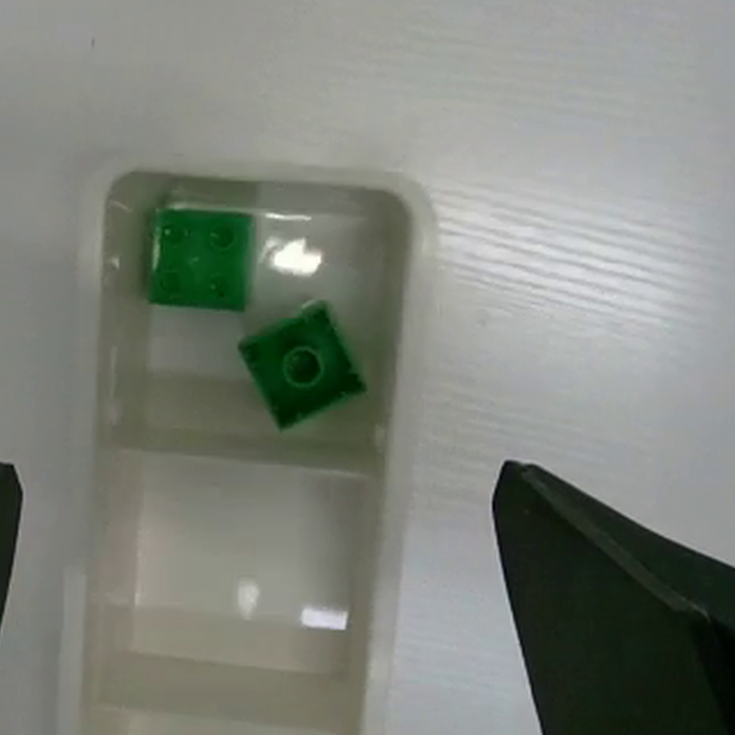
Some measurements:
To line up with the green lego @ (198, 255), the gripper should sidestep left.
On the horizontal axis of the image, the green brick @ (298, 360) is positioned relative to the gripper on the right.
